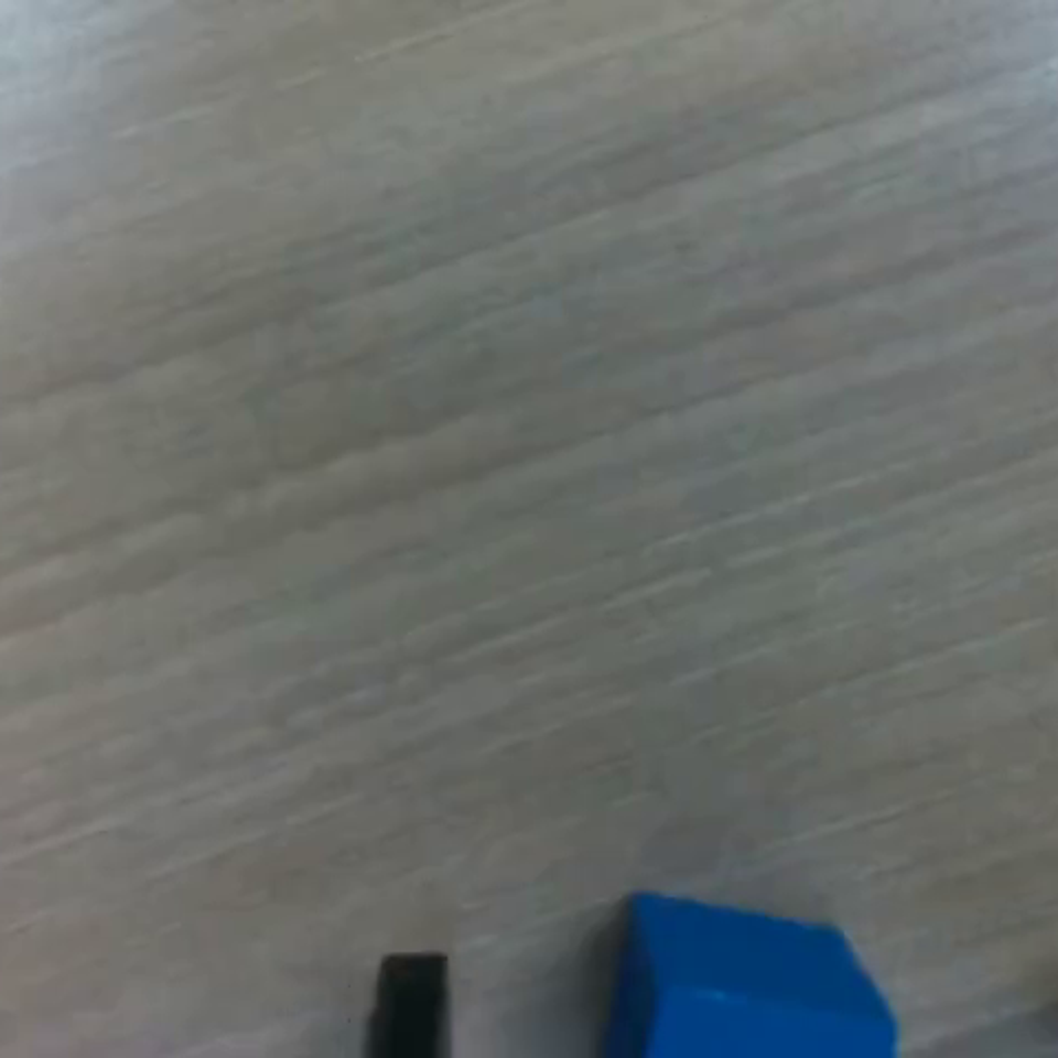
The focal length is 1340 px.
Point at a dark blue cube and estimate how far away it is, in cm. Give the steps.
Pixel: (719, 981)
Edge pixels: (620, 976), (865, 976)
Size in pixels = 865 - 620 = 245 px
Physical size ≈ 2.7 cm
Depth = focal length * physical size / size in pixels = 1340 * 2.7 / 245 = 14.8 cm
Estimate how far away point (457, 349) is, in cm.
15.2
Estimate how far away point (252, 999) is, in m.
0.161
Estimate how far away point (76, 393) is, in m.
0.152
